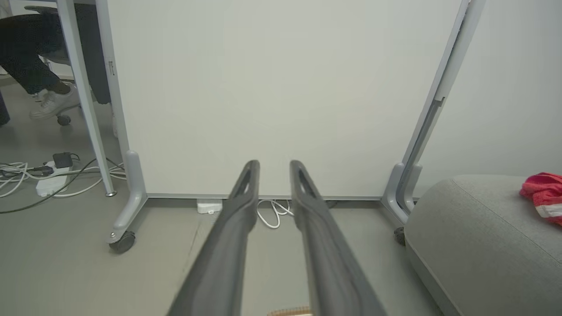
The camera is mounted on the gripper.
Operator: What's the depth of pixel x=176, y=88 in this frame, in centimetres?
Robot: 61.6cm or so.
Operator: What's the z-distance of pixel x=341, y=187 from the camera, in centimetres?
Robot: Approximately 84.9cm.
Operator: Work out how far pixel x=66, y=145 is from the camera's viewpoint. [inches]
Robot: The camera is 45.4in from pixel x=66, y=145.
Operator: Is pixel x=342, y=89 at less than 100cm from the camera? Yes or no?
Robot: Yes
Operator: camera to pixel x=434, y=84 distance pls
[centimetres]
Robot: Looks like 70.2cm.
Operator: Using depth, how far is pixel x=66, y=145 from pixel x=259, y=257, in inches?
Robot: ~50.8in
